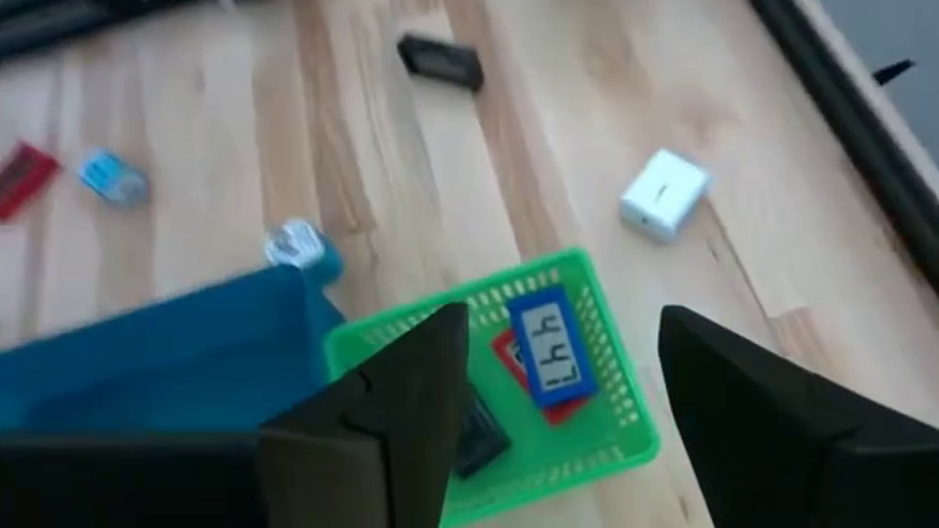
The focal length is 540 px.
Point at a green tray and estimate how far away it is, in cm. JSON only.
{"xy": [559, 456], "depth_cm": 30.3}
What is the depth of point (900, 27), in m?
1.434
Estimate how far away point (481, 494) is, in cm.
29.5
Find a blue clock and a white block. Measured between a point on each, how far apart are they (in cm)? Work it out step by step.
Blue clock: at (559, 374), depth ≈ 29.4 cm
White block: at (658, 199), depth ≈ 33.0 cm
Difference across the image ≈ 11.7 cm
Depth difference = 33.0 - 29.4 = 3.6 cm
Total distance = √(difference across the image² + depth difference²) = √(11.7² + 3.6²) = 12.2 cm
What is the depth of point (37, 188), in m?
0.434
